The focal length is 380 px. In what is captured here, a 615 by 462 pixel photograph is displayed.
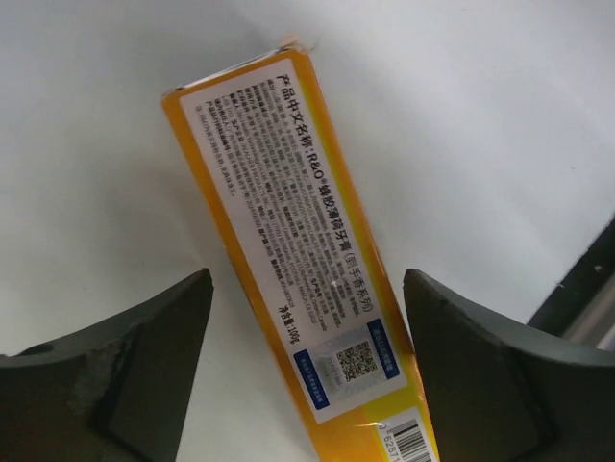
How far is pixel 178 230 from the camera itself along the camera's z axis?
0.154 meters

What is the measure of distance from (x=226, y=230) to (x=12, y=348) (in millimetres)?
111

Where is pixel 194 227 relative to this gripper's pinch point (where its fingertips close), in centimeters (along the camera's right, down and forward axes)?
(-4.6, -1.8, 0.5)

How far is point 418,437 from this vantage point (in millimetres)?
138

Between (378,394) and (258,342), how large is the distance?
0.059 m

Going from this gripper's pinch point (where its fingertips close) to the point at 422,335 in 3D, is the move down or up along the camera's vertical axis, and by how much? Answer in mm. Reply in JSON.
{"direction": "down", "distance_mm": 19}

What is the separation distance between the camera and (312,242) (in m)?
0.123

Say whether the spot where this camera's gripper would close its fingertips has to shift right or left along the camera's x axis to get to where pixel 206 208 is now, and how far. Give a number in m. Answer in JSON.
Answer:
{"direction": "left", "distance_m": 0.041}

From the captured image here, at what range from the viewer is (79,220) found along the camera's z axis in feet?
0.483

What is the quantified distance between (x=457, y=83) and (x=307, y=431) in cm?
15.6

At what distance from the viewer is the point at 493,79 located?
0.545ft

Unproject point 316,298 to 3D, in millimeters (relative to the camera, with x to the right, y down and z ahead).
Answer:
(3, 24, 125)

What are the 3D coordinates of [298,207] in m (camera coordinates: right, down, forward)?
(-0.003, -0.007, 0.121)

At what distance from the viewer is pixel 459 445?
9.4 cm

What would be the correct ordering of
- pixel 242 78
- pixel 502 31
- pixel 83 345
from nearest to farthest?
pixel 83 345 → pixel 242 78 → pixel 502 31

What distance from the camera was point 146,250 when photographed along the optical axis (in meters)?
0.153

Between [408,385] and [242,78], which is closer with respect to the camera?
[242,78]

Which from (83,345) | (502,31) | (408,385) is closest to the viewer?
(83,345)

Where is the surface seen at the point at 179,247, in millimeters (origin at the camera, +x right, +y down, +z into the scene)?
(-54, 8, 155)

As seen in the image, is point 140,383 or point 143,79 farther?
point 143,79

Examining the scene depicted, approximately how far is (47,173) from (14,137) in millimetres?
17

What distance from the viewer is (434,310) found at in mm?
112

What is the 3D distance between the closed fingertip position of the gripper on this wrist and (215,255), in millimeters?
39

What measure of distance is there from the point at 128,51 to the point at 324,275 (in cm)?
11.4

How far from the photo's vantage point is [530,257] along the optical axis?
181 mm
